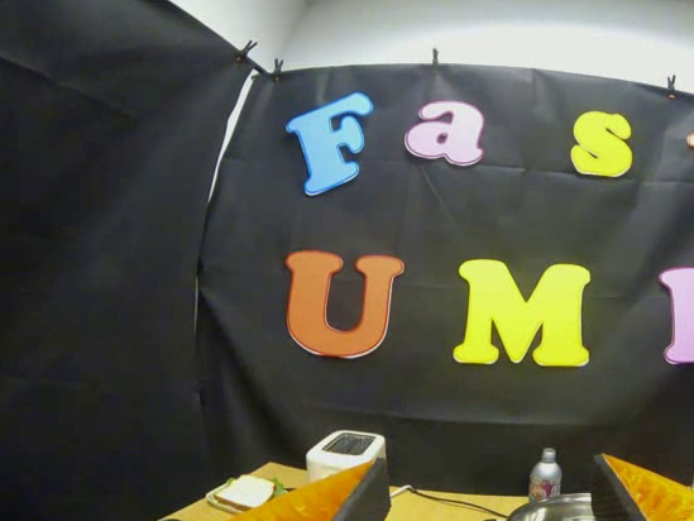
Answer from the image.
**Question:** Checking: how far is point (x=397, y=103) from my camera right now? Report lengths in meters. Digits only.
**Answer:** 1.092

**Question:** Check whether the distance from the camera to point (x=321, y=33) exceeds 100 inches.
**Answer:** No

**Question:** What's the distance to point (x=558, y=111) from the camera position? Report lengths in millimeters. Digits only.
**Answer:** 932

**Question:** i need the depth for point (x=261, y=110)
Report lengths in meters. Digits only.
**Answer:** 1.173

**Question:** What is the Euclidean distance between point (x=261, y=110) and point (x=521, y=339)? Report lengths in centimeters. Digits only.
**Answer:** 105.5

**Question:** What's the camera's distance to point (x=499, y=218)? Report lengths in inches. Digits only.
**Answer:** 36.6

